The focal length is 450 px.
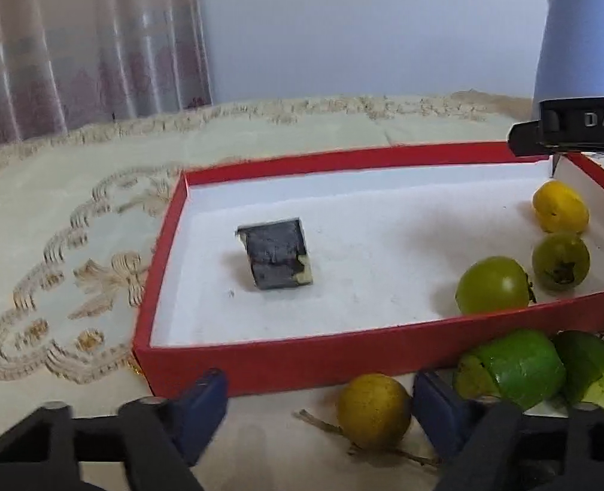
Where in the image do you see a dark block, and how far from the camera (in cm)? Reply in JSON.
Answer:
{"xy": [276, 255], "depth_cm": 22.3}

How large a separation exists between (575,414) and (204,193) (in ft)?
0.937

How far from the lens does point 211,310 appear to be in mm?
231

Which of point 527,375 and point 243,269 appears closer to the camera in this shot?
point 527,375

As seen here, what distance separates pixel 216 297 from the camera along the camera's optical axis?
240 millimetres

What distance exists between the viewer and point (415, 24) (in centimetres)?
103.2

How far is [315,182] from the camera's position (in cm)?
32.9

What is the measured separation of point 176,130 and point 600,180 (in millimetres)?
460

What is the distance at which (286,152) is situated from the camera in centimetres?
43.5

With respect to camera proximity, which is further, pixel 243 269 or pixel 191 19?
pixel 191 19

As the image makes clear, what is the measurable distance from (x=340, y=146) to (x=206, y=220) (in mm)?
181

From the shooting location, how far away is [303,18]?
1.110 metres

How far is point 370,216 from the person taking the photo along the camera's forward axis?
305 millimetres

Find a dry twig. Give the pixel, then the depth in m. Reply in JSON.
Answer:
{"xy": [324, 425], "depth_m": 0.167}

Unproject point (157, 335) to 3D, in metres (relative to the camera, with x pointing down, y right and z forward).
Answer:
(0.041, -0.067, 0.196)

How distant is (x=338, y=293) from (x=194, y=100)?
4.054 ft

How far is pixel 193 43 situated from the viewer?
122.5 cm

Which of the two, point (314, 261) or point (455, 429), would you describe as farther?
point (314, 261)

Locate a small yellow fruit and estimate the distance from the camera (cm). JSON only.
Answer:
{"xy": [375, 411], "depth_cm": 14.6}

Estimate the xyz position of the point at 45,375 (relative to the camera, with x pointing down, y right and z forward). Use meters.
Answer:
(0.064, -0.132, 0.195)
